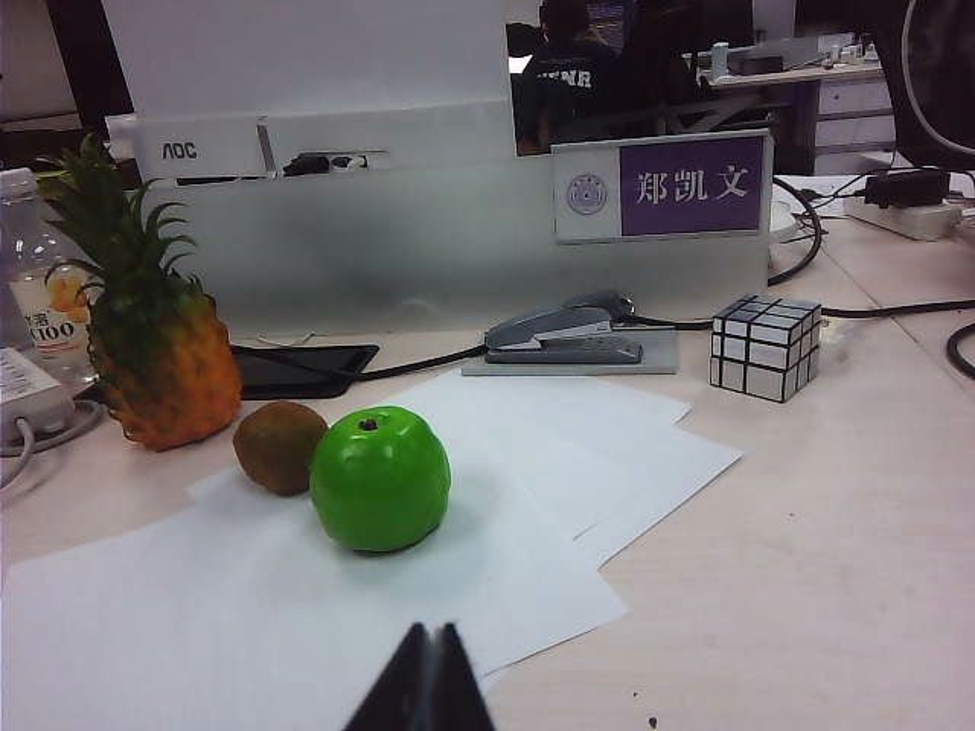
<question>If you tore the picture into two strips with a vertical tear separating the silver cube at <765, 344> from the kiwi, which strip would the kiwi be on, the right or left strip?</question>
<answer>left</answer>
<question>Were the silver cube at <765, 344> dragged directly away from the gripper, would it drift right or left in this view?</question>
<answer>right</answer>
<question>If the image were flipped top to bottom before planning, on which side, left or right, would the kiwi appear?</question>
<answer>left</answer>
